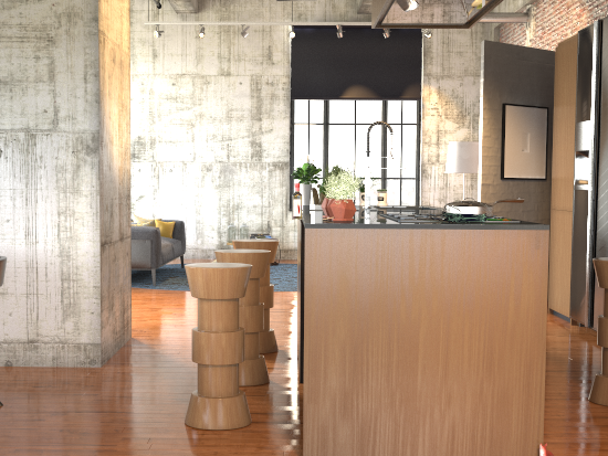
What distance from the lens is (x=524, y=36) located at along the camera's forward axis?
16405 millimetres

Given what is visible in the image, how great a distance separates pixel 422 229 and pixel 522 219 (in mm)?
7319

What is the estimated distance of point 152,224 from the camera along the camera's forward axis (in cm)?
1410

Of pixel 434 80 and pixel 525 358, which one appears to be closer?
pixel 525 358

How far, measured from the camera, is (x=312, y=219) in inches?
221

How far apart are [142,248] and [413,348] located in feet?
30.0

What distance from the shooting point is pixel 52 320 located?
301 inches

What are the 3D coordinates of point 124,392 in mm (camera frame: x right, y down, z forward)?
(-1253, 1149, 6763)

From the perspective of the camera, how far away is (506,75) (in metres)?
11.7

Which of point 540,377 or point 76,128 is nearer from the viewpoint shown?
point 540,377

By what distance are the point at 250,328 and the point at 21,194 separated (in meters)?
2.15

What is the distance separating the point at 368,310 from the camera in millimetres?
5049

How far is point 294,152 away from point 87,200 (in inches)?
450

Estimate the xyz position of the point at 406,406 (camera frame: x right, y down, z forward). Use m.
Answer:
(0.53, 0.93, 5.08)

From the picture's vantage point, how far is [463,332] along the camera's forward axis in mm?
5061

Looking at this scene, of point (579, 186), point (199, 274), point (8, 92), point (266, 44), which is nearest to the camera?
point (199, 274)

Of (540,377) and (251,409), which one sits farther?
(251,409)

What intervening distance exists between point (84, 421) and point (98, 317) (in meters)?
1.82

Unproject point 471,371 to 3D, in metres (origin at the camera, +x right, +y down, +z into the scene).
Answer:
(0.86, 0.74, 5.07)

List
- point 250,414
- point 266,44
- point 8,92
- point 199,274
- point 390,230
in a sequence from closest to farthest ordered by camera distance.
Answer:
point 390,230 → point 199,274 → point 250,414 → point 8,92 → point 266,44

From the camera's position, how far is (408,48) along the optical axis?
18671 millimetres

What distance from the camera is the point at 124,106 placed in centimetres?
875

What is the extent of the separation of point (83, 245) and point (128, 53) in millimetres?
2203
